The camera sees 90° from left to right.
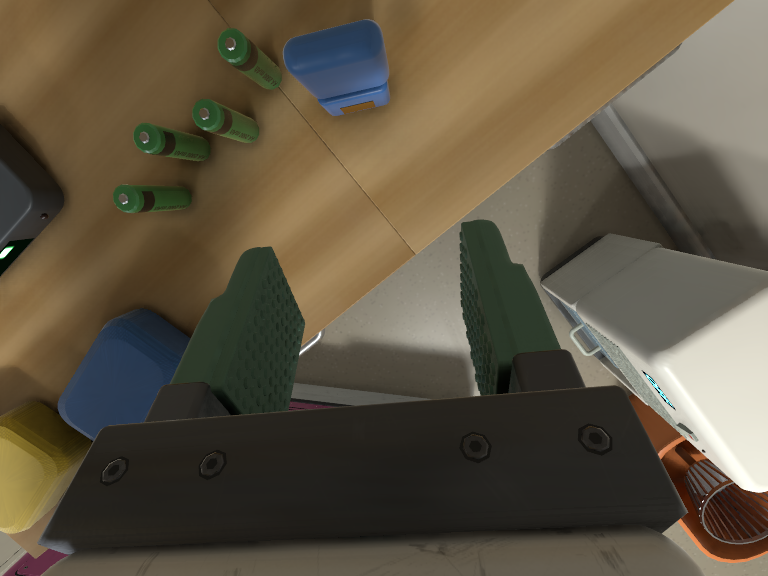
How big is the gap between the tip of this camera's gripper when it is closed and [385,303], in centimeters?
101.3

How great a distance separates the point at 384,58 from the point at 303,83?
0.036 metres

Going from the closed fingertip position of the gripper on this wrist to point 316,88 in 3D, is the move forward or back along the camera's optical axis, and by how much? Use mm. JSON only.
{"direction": "forward", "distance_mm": 39}

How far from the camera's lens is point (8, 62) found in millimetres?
226

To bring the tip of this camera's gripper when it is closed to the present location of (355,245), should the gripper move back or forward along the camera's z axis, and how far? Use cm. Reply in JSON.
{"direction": "forward", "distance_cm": 10.6}

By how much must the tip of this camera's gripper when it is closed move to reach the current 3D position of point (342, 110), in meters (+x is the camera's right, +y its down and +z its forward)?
(-0.019, -0.093, 0.076)

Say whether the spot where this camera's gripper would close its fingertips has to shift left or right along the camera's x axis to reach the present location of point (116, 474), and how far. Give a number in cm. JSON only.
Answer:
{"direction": "left", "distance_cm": 4.2}

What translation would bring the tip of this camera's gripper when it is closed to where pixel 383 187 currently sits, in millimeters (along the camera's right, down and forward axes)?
(3, -57, 97)

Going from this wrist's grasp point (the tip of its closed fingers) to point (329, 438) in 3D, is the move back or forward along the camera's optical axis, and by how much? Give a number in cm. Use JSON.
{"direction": "back", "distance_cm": 6.7}

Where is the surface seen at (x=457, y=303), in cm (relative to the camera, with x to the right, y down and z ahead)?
(21.7, 4.6, 112.7)

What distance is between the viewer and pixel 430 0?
203 mm

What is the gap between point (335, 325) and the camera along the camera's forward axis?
1171 mm

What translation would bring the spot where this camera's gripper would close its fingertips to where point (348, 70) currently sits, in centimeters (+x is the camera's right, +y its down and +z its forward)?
(-1.1, -8.5, 2.5)

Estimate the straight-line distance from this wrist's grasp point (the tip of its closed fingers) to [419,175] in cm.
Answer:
11.5

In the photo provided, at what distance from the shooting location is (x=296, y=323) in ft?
0.447

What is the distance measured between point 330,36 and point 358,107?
0.064 meters

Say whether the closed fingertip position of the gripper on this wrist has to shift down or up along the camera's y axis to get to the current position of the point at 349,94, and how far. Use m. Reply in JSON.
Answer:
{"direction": "up", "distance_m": 0.092}

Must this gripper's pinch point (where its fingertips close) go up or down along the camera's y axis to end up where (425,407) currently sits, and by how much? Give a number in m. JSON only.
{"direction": "down", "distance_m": 0.024}

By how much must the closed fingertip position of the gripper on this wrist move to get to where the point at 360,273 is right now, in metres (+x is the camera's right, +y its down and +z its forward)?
(-0.011, -0.006, 0.110)

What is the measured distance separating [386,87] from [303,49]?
0.055 m
